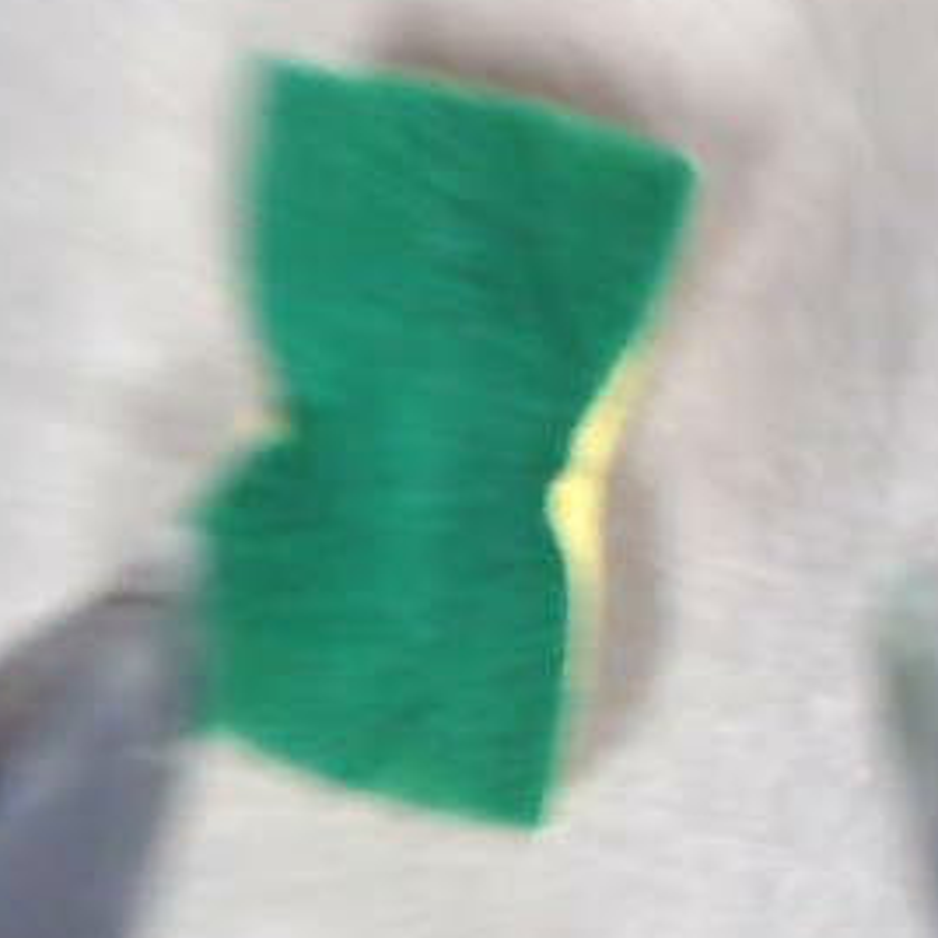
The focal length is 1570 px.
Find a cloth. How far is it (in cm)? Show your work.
Pixel: (428, 428)
Endpoints: (329, 782), (487, 89)
Span in pixels = √((487 - 329)² + (782 - 89)²) = 711 px
True span ≈ 9.7 cm
Distance = focal length · true span / span in pixels = 1570 · 9.7 / 711 = 21.4 cm
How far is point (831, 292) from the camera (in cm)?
25.0
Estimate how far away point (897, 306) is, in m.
0.248
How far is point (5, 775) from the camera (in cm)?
9.1
